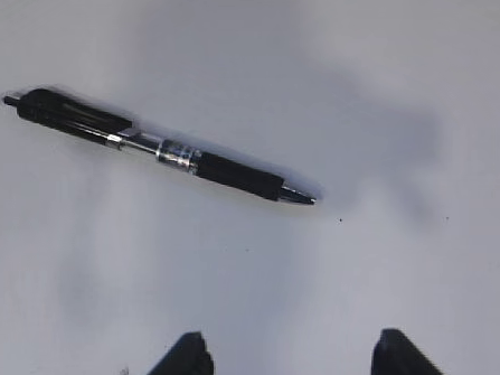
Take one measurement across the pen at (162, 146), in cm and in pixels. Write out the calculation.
Actual size ≈ 14.6 cm
Edges: (10, 95), (309, 195)
Size in pixels = sqrt((309 - 10)^2 + (195 - 95)^2) = 315 px
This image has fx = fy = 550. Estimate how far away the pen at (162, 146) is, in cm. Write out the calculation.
Depth = focal length * actual size / size in pixels = 550 * 14.6 / 315 = 25.5 cm
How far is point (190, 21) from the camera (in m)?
0.24
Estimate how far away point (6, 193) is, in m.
0.26
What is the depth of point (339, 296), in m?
0.25
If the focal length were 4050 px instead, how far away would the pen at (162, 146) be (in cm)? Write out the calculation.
Depth = focal length * actual size / size in pixels = 4050 * 14.6 / 315 = 187.7 cm
